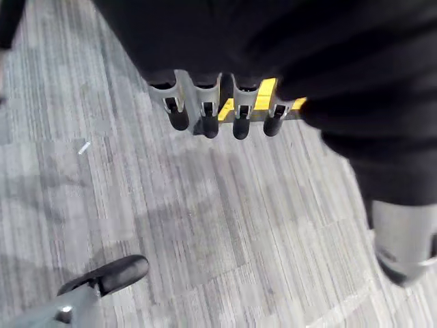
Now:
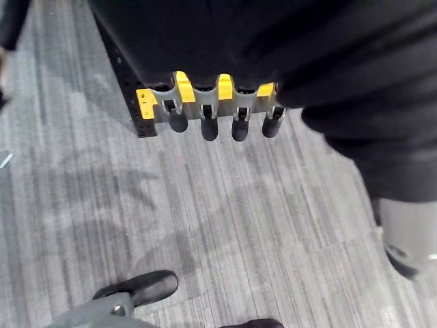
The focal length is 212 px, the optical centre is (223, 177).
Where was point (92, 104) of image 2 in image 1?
[155, 103]
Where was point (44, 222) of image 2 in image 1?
[122, 204]
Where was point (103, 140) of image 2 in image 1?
[166, 135]
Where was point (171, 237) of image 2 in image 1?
[222, 218]
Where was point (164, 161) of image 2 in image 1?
[213, 156]
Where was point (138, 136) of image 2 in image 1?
[193, 133]
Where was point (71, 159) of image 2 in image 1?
[141, 150]
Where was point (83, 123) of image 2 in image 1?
[149, 119]
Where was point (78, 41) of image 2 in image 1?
hidden
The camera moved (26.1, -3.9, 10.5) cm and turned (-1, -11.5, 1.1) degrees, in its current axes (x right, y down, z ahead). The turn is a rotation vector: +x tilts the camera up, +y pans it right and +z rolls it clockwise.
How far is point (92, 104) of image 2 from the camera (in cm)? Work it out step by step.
Same point in image 1: (155, 103)
Lens distortion: small
With the camera's turn undone = (155, 103) rotated by (1, 11.5, -1.1) degrees = (198, 103)
Shift in x = 198 - 92 = 106 px
Pixels from centre = 198 - 223 = -25 px
Depth = (focal length · move right - pixels from centre · move ahead) / shift = (212 · 26.1 - (-25) · 10.5) / 106 = (5533.2 - (-262.5)) / 106 = 5795.7 / 106 = 54.7 cm
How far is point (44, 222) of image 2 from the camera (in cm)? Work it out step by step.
Same point in image 1: (122, 204)
Lens distortion: small
With the camera's turn undone = (122, 204) rotated by (1, 11.5, -1.1) degrees = (171, 200)
Shift in x = 171 - 44 = 127 px
Pixels from centre = 171 - 223 = -52 px
Depth = (focal length · move right - pixels from centre · move ahead) / shift = (212 · 26.1 - (-52) · 10.5) / 127 = (5533.2 - (-546)) / 127 = 6079.2 / 127 = 47.9 cm
